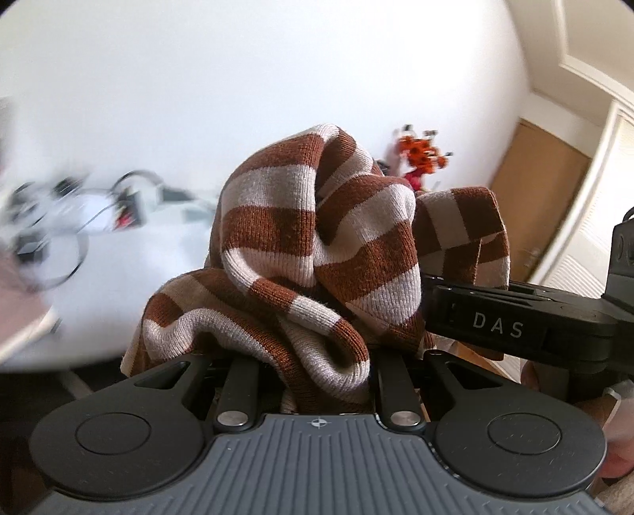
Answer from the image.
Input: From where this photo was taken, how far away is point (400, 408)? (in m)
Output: Around 0.064 m.
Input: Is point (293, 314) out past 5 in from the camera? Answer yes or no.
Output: No
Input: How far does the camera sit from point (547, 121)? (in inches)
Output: Roughly 70.6 in.
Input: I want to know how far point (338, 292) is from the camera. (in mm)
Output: Approximately 93 mm.
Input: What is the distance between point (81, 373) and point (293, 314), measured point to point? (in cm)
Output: They're about 34.0 cm apart.
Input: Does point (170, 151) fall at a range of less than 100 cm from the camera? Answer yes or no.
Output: Yes
